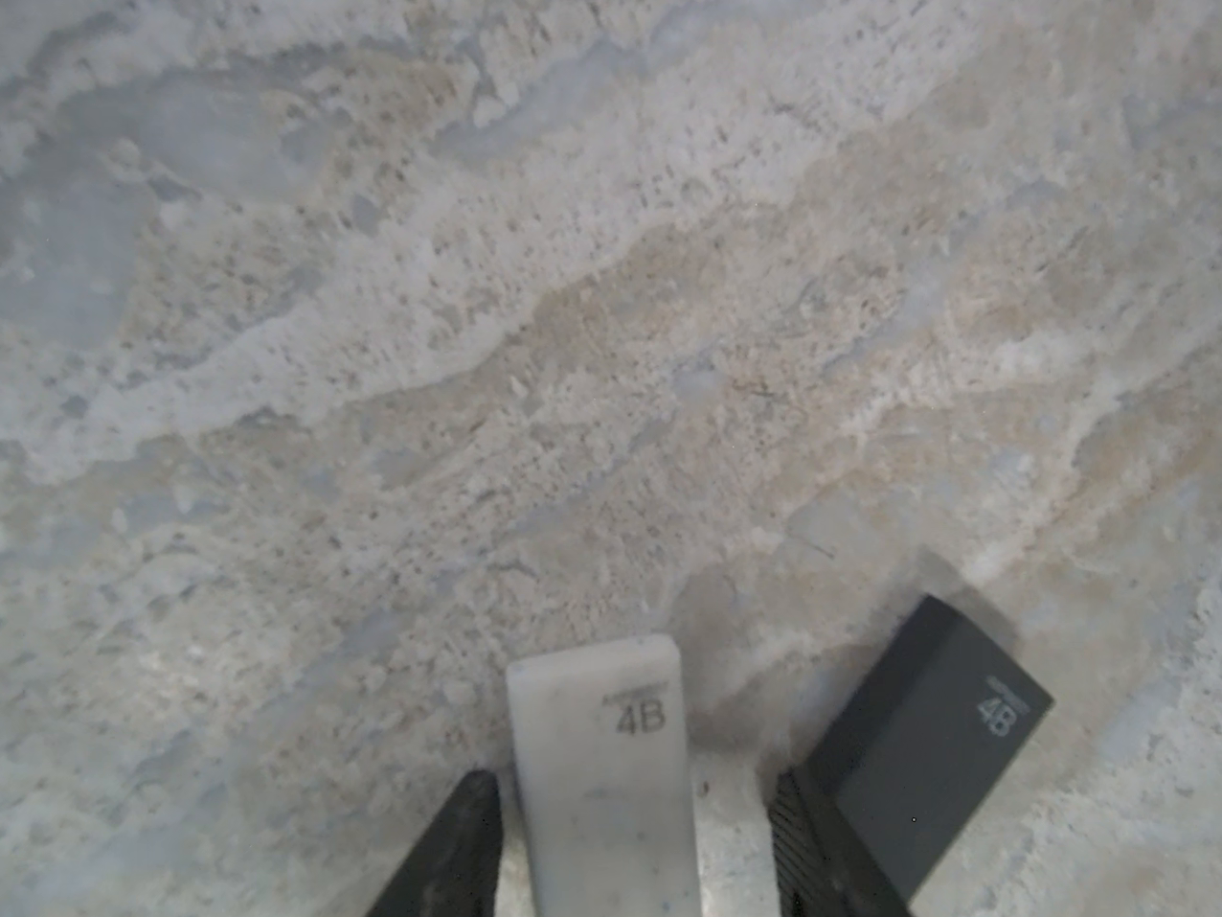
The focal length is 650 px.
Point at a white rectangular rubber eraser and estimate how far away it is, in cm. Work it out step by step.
Location: (594, 702)
Edge pixels: (525, 821), (691, 802)
Size in the image = √((691 − 525)² + (821 − 802)²) = 167 px
Physical size ≈ 2.4 cm
Distance from the camera = focal length × physical size / size in the image = 650 × 2.4 / 167 = 9.3 cm
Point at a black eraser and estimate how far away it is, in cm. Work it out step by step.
Location: (933, 726)
Edge pixels: (851, 698), (986, 794)
Size in the image = √((986 − 851)² + (794 − 698)²) = 166 px
Physical size ≈ 2.5 cm
Distance from the camera = focal length × physical size / size in the image = 650 × 2.5 / 166 = 9.8 cm
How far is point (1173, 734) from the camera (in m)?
0.123
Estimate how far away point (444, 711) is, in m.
0.095
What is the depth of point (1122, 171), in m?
0.108
